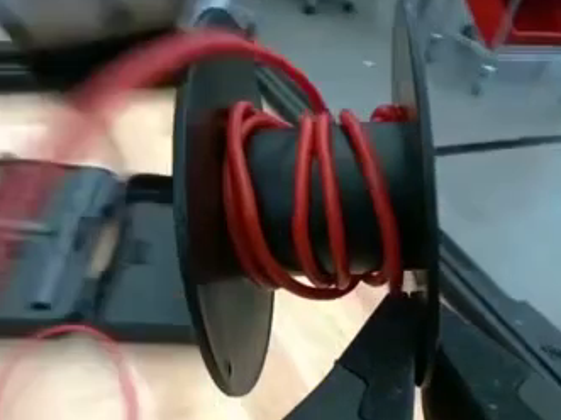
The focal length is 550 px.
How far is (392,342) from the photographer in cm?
8.0

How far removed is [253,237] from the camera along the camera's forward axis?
113 millimetres

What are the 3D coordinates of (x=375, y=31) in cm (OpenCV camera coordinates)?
(60.5, -112.6, 343.3)

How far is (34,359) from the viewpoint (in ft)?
1.086

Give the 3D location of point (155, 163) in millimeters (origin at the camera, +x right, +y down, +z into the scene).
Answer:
(-108, -41, 510)

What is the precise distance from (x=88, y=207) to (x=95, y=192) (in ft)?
0.064

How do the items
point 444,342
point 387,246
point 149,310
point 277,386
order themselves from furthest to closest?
point 149,310 → point 277,386 → point 387,246 → point 444,342

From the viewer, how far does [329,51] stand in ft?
9.801

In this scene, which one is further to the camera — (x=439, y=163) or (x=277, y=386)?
(x=439, y=163)

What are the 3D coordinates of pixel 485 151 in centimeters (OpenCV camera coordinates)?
(93.5, -26.8, 239.8)

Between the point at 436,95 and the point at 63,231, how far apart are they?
2677mm

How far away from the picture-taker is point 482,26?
291.4cm

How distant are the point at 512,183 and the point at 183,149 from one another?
2.328 meters

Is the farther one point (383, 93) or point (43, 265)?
point (383, 93)

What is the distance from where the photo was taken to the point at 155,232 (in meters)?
0.427

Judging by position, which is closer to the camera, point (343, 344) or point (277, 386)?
point (277, 386)

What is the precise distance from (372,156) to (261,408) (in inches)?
9.88

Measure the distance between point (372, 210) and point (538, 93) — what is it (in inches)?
136.92

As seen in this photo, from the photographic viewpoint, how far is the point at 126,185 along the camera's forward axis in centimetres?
45.4

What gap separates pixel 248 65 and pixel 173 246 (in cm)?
29.6

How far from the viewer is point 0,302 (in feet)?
1.115

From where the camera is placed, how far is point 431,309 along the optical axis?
85mm

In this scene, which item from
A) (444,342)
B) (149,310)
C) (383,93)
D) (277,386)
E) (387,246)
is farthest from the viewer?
(383,93)
